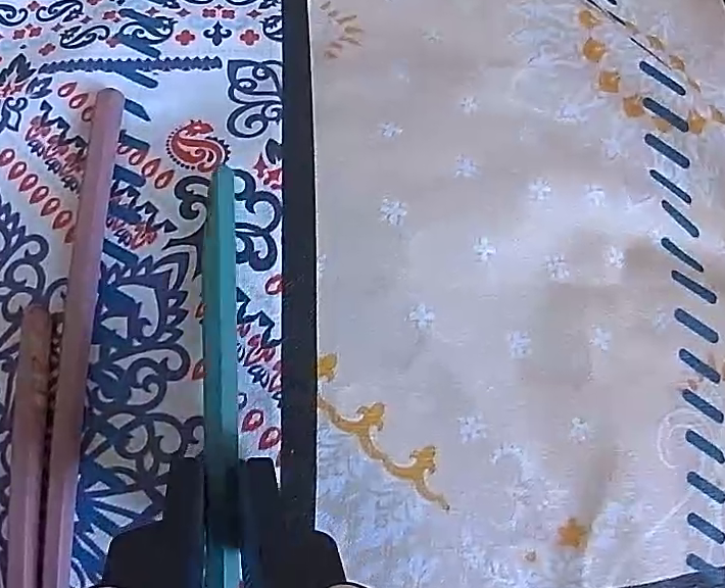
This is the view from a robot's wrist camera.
### Is the spot at pixel <409, 262> less than 30 centimetres from the camera?
Yes.

### Estimate the real-world distance between the spot at pixel <249, 354> and the spot at pixel <404, 229>.
4.5 centimetres.

### Give me the direct distance from the spot at pixel <174, 188> to the spot at pixel <46, 381>.
5.3 centimetres.

### What is the depth value of the spot at pixel <409, 486>?
12.7 centimetres.

### What's the distance to the spot at pixel <46, 381> from the camera position?
12.2 centimetres.

